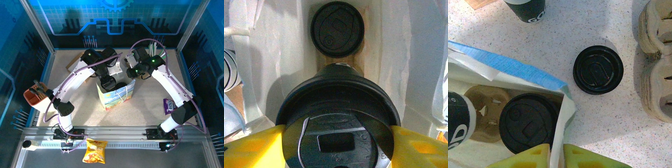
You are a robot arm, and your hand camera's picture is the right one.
quick check: the pulp cup tray located at (663,61) left or right of the tool tip
Options: right | left
right
From the camera, how far is the pulp cup tray located at (663,61)?
Options: 0.439 metres | 0.243 metres | 0.134 metres
0.243 metres
In the tool frame, what's the up-or-down component of the offset to the pulp cup tray located at (663,61) from the tool axis, in meters?
up 0.007 metres
